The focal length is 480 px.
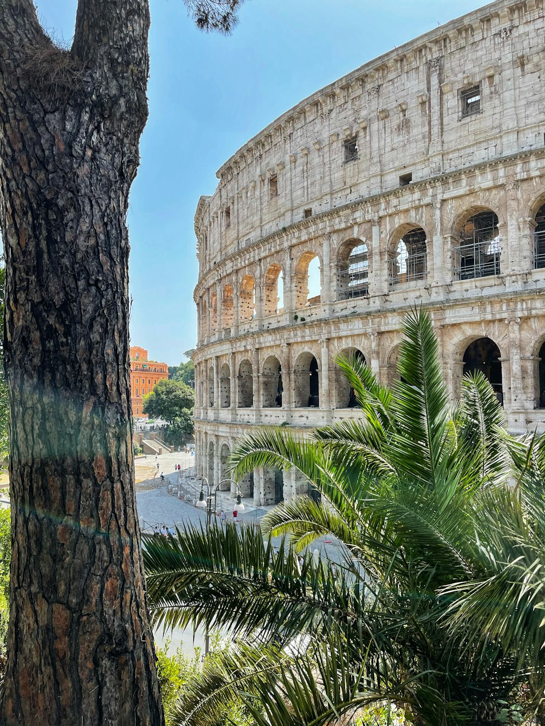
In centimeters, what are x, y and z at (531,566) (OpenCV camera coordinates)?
(145, 114, 270)

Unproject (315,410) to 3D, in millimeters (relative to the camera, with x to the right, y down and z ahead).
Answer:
(1699, 1883, 19172)

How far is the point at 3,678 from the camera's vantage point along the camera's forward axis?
3.03 meters

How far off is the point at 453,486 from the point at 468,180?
1475cm

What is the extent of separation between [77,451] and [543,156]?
1622cm

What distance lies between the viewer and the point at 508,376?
584 inches

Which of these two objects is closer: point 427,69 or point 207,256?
point 427,69

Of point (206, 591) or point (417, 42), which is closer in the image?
point (206, 591)

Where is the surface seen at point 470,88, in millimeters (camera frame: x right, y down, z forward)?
(6688, -9273, 16297)

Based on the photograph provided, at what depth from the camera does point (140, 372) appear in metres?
78.5

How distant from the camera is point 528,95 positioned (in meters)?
15.0

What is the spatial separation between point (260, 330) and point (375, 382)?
15657 mm

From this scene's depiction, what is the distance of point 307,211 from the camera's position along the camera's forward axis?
20.5m

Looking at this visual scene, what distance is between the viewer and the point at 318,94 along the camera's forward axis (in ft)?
65.1

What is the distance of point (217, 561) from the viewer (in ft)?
13.6

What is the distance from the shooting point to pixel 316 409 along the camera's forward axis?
1922cm

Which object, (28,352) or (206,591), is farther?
(206,591)

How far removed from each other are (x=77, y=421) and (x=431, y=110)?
714 inches

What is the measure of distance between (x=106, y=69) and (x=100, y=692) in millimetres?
3719

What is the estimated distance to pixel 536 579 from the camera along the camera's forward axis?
278 centimetres

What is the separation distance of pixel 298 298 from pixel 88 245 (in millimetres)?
18161

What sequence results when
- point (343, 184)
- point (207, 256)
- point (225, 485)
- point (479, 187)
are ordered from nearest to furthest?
point (479, 187) < point (343, 184) < point (225, 485) < point (207, 256)

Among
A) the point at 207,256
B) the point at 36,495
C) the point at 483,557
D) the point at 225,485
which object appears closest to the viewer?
the point at 36,495
